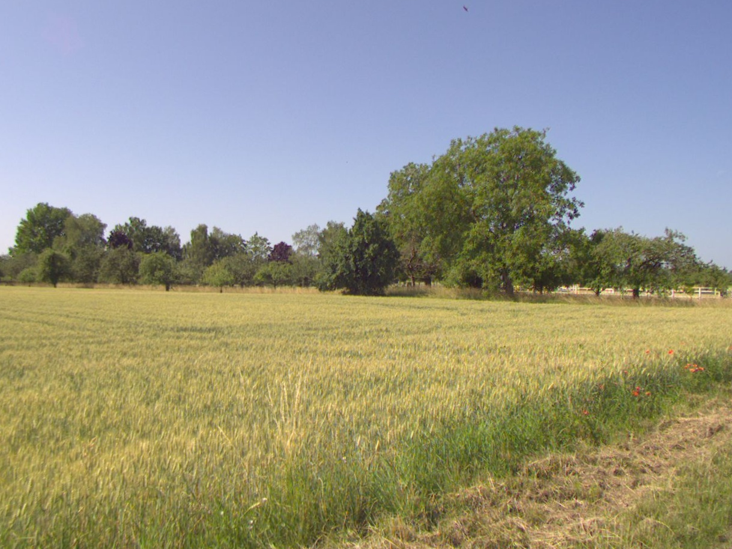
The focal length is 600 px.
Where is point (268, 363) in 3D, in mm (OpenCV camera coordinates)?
(-1400, 1230, 8415)

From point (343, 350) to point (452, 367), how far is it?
367 cm

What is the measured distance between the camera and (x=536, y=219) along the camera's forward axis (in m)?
53.0

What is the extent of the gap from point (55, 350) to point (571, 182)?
48099 millimetres

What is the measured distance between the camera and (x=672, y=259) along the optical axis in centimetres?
4860

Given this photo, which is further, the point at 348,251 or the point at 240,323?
the point at 348,251

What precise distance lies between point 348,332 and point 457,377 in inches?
369

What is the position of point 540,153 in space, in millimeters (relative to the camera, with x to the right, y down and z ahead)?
(13807, -9392, 51111)

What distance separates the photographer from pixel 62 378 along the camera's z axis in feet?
26.2

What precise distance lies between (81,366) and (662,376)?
8328 millimetres

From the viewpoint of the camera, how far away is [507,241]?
5015cm

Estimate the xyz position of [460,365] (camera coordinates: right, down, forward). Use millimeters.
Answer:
(1282, 1217, 8532)

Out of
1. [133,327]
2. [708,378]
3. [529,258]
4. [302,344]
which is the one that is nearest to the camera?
[708,378]

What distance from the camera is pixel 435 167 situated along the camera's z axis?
57.1 m

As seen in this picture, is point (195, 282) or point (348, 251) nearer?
point (348, 251)

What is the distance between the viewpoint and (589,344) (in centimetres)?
1215

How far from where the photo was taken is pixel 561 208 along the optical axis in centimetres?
5662

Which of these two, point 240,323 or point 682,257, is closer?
point 240,323

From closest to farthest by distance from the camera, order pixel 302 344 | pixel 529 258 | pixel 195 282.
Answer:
1. pixel 302 344
2. pixel 529 258
3. pixel 195 282

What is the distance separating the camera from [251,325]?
19.0m

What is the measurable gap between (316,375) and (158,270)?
68.4m

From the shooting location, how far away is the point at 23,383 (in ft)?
23.4

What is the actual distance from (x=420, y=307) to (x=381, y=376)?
24.2 m
